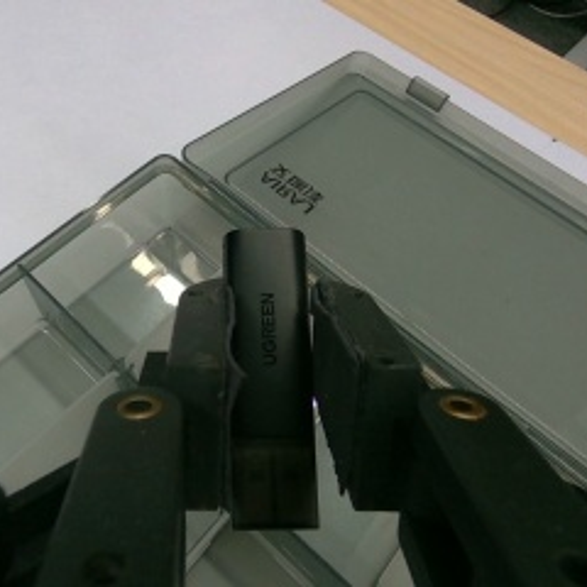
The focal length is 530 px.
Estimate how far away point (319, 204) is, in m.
0.22
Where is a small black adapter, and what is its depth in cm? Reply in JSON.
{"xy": [267, 368], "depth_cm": 8.9}
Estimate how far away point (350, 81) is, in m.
0.26
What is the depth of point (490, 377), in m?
0.20
